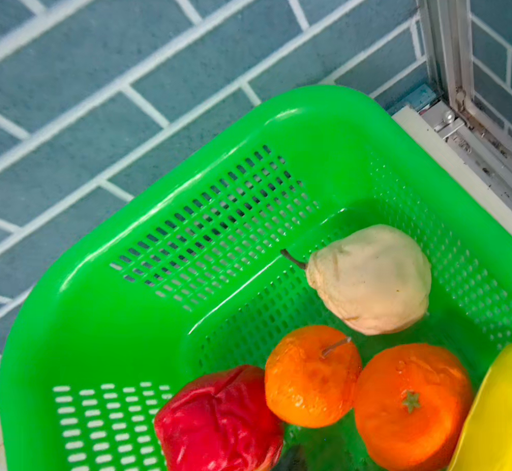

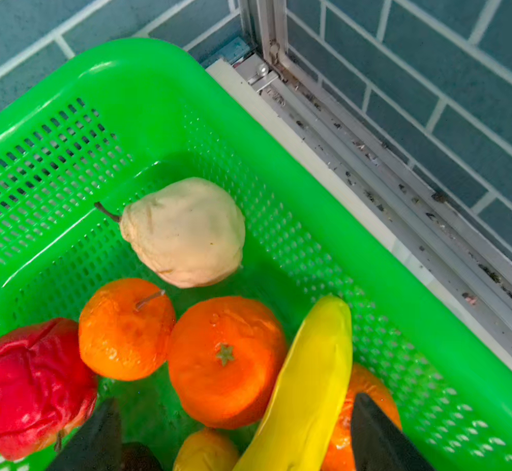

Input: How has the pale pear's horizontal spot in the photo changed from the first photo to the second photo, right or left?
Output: Left
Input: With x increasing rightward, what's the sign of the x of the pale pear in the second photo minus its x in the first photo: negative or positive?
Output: Negative
